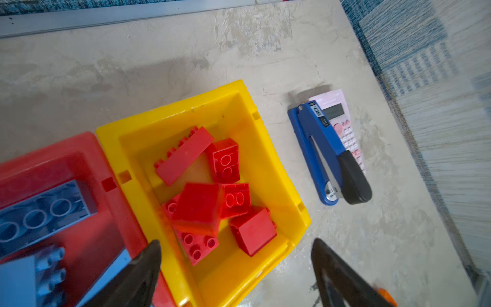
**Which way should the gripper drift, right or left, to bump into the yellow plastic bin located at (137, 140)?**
left

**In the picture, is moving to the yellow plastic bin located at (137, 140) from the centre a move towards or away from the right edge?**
away from

